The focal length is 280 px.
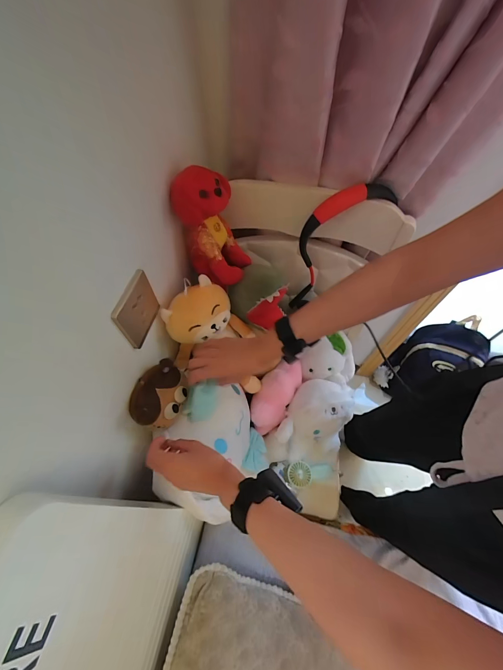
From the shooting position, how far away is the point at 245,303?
0.54m

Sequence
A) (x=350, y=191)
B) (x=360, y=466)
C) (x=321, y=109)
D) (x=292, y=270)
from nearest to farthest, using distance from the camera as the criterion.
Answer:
(x=321, y=109), (x=350, y=191), (x=292, y=270), (x=360, y=466)

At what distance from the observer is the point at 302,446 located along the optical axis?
0.72 metres

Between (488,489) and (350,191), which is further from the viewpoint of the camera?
(350,191)

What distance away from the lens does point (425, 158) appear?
420 mm

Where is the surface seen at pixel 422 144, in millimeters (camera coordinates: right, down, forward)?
(249, -278, 414)

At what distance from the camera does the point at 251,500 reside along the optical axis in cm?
32.7

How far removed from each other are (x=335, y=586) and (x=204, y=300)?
0.40 metres

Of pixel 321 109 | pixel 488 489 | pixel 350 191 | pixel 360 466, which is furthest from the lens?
pixel 360 466

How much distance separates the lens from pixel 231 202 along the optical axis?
1.745 ft

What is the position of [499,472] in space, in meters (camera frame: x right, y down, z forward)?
(0.267, 0.148, 0.305)

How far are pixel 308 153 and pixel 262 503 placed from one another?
522mm

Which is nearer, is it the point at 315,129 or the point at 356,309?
the point at 356,309

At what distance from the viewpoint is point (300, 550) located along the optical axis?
0.27 m

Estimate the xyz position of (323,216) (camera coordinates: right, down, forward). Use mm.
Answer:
(127, -209, 503)

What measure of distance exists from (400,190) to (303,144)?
0.603 ft

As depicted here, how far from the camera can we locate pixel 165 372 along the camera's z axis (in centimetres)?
46.9

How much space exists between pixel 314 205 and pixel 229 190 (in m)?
0.17

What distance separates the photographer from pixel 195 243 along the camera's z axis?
50.7 centimetres

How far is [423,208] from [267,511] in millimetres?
542

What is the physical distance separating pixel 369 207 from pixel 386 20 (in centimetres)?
23.6

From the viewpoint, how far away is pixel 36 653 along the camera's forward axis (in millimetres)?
247

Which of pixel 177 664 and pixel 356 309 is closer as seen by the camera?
pixel 356 309
